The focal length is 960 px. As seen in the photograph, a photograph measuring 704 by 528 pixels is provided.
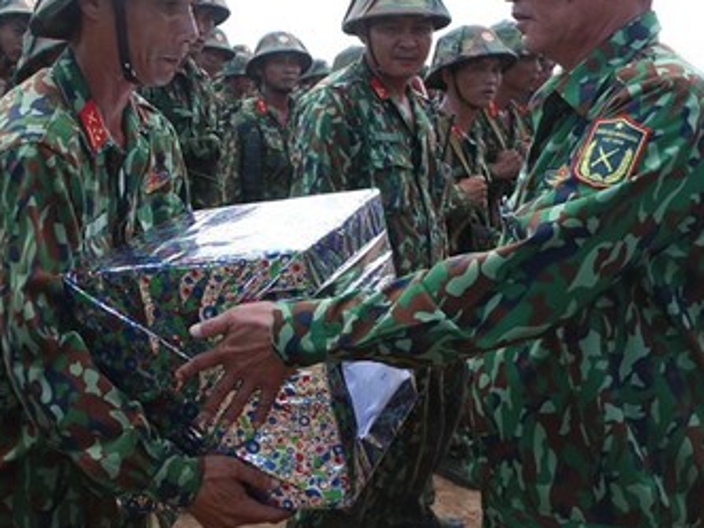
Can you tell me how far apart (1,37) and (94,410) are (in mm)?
6008

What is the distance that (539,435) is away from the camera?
7.84ft

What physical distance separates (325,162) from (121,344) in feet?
8.62

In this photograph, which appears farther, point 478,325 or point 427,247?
point 427,247

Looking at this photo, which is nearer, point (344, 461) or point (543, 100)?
point (344, 461)

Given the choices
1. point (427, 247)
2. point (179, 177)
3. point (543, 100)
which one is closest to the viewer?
point (543, 100)

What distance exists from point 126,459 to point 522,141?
5.54m

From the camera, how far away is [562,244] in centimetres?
214

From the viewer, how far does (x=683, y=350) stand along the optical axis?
2.33m

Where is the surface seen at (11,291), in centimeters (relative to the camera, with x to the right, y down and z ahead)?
(-78, 6, 215)

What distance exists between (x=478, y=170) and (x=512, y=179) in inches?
18.5

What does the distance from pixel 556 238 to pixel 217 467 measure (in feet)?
2.93

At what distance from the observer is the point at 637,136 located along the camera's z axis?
219cm

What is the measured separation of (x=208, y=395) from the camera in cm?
209

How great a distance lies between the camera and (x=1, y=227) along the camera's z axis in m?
2.20

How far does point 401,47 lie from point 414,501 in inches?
94.9

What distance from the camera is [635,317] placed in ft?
7.57

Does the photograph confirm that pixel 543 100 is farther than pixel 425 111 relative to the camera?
No

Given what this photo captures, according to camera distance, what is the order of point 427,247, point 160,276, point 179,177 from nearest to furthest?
point 160,276, point 179,177, point 427,247

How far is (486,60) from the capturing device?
5993 millimetres

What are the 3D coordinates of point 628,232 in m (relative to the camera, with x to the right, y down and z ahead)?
(0.60, -0.07, 2.15)

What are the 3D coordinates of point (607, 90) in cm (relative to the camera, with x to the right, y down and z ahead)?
(61, -42, 235)

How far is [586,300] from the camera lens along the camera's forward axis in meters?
2.16
